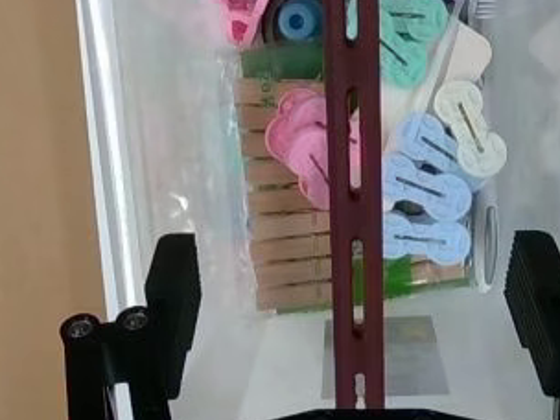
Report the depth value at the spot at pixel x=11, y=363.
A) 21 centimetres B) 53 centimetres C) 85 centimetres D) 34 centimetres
B)
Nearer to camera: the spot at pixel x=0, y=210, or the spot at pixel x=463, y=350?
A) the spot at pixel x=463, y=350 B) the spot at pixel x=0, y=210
A)
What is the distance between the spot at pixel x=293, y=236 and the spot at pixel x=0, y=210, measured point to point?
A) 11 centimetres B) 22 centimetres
B)
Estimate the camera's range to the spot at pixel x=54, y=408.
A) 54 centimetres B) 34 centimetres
A)
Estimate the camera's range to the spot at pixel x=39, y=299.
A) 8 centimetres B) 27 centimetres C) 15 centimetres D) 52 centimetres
D)
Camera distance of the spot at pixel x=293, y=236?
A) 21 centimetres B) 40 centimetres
B)
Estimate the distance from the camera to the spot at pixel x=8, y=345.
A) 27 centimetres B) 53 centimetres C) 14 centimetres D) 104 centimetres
B)
